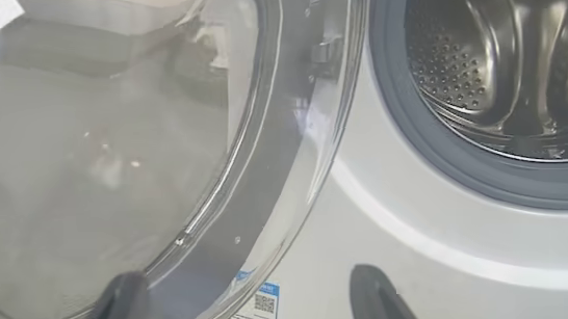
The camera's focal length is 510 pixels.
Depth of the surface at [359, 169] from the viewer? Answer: 507 mm
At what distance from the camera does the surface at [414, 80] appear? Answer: 464 mm
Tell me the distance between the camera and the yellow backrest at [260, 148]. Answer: no yellow backrest visible
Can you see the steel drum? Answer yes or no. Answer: yes
